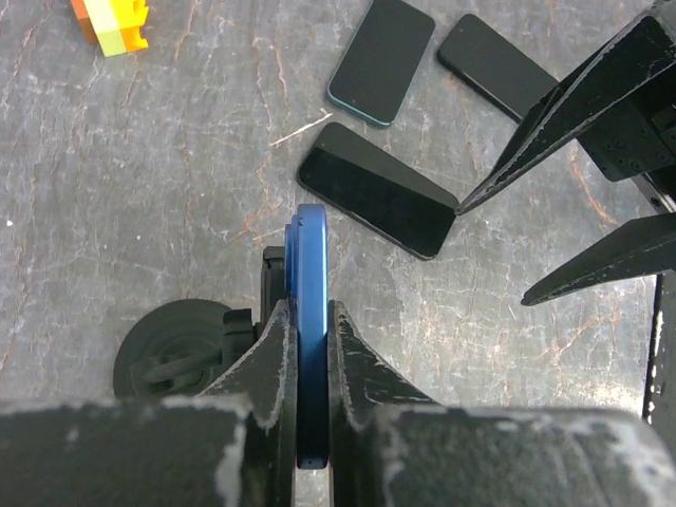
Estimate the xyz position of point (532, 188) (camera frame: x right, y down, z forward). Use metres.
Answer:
(0.195, -0.065, 0.463)

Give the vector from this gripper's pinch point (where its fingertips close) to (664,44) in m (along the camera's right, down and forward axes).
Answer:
(0.121, -0.092, 0.013)

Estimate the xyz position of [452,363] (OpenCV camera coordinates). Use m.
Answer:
(0.100, 0.097, 0.402)

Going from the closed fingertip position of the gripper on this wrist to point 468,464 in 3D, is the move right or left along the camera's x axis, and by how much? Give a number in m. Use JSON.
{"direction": "right", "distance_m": 0.016}

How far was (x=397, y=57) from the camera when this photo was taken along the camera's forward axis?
45.3 centimetres

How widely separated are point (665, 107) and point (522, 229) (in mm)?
252

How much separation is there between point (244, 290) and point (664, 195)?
28.7 cm

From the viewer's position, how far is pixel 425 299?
410mm

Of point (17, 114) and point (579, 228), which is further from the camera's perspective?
point (579, 228)

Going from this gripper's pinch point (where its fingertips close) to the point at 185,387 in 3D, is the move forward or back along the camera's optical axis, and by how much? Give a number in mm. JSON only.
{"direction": "forward", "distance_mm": 185}

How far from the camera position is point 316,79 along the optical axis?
43.6cm

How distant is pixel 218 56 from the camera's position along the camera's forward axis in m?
0.418

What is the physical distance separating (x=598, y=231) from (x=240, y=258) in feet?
1.176

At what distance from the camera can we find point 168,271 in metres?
0.364

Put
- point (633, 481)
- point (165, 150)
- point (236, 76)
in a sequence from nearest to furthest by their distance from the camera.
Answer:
point (633, 481) → point (165, 150) → point (236, 76)

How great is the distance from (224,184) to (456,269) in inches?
8.75

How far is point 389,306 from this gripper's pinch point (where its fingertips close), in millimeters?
258

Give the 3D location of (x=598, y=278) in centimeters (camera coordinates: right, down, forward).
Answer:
(12.4, 1.2, 22.0)

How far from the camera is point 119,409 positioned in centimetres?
3.4

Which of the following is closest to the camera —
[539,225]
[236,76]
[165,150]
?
[165,150]

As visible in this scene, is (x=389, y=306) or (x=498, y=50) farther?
(x=498, y=50)

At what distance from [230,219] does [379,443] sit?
36.7 centimetres

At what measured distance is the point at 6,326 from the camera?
1.079ft

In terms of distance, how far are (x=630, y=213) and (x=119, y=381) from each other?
1.674 feet

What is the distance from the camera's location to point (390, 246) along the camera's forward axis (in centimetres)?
41.4

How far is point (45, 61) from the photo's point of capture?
0.381 meters

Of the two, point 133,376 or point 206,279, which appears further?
point 206,279
